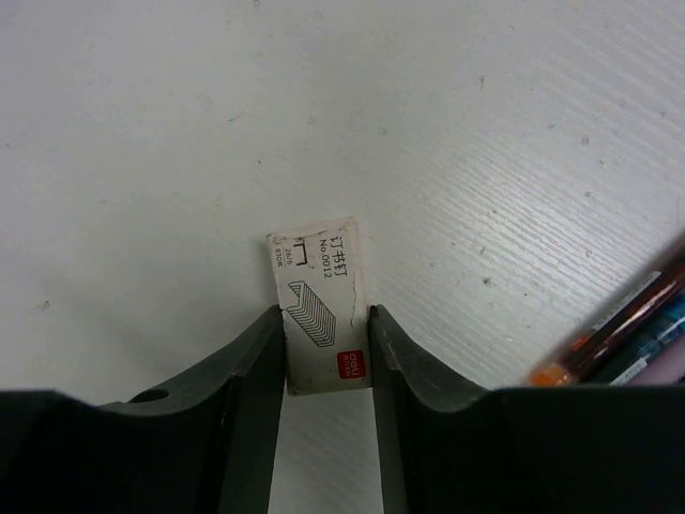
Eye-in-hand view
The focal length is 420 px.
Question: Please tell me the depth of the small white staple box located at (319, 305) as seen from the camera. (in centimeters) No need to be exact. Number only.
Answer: 14

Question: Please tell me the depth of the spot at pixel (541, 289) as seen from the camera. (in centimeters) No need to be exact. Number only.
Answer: 15

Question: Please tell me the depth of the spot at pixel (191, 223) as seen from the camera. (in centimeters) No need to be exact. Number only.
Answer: 15

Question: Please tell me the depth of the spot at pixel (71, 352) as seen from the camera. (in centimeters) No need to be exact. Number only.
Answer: 15

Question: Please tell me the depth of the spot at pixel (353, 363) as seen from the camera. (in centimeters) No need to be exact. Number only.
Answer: 14

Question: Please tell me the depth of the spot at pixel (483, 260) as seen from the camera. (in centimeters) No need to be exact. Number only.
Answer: 15

